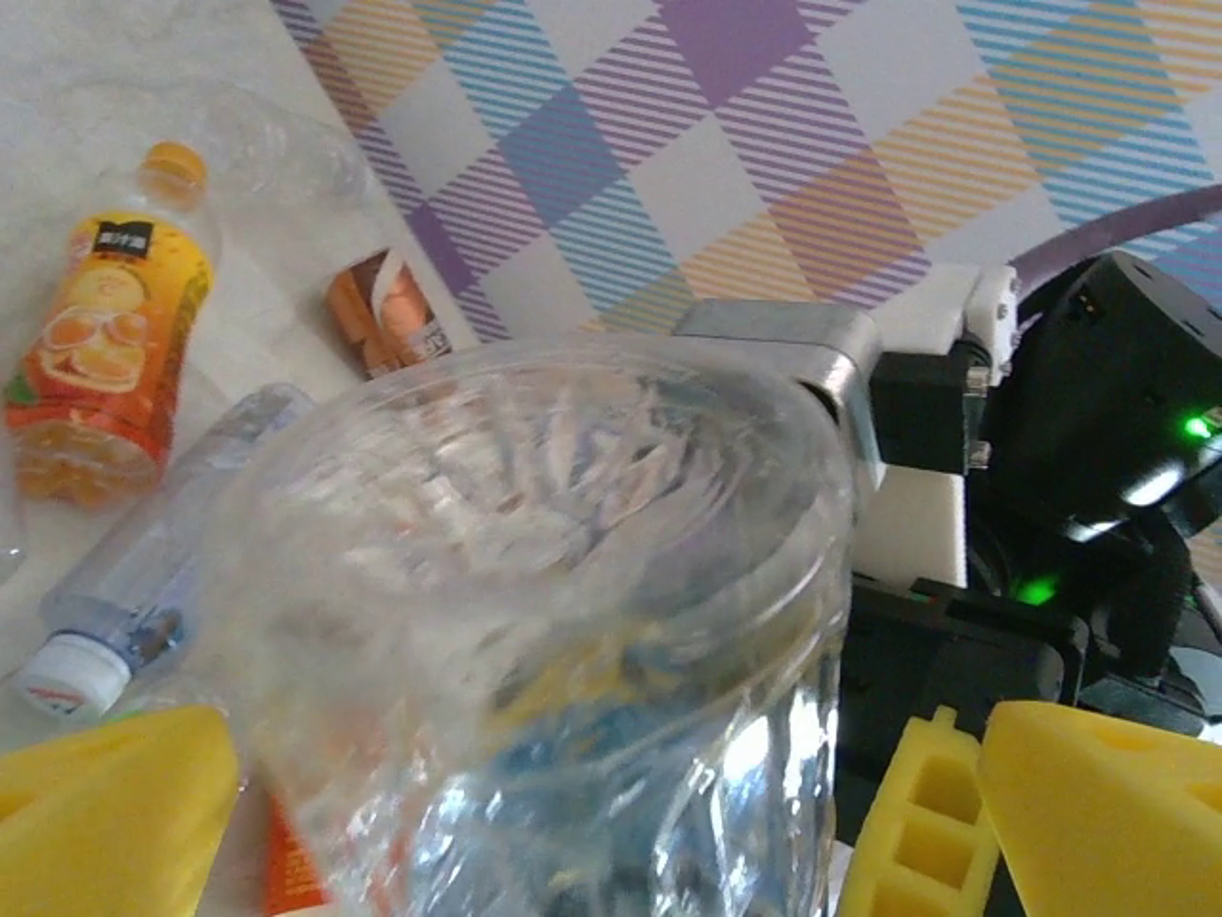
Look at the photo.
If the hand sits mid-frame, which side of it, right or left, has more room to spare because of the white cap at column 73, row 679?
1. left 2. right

2

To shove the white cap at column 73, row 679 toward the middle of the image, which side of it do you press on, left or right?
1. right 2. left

2

